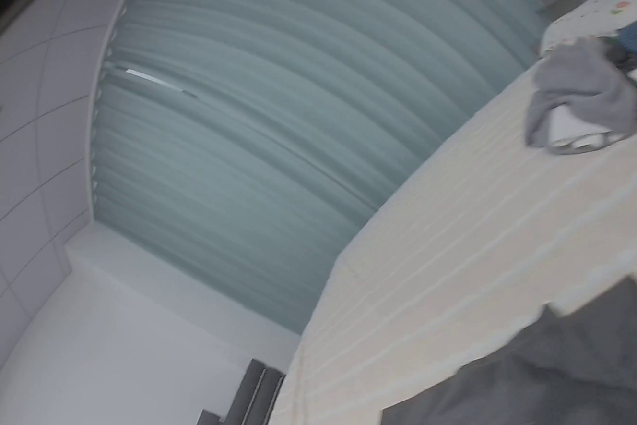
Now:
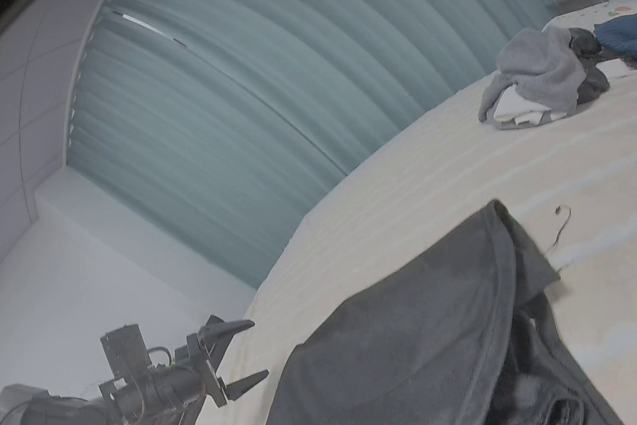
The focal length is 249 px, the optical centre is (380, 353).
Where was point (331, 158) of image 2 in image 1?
[358, 195]
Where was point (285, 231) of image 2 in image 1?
[319, 272]
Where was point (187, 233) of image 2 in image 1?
[223, 283]
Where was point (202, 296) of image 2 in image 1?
[243, 342]
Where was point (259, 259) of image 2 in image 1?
[295, 302]
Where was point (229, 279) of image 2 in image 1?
[268, 324]
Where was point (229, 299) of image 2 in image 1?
[272, 345]
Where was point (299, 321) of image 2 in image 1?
[371, 378]
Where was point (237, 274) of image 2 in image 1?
[277, 320]
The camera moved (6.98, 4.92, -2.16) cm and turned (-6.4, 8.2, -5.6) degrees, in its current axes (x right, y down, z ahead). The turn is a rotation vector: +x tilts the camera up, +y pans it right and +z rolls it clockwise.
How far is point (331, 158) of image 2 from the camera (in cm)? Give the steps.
Same point in image 1: (358, 195)
Lens distortion: too large to triangulate
Depth ≈ 127.3 cm
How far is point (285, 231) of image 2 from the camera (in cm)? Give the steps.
Same point in image 1: (319, 272)
Lens distortion: too large to triangulate
Depth ≈ 177.5 cm
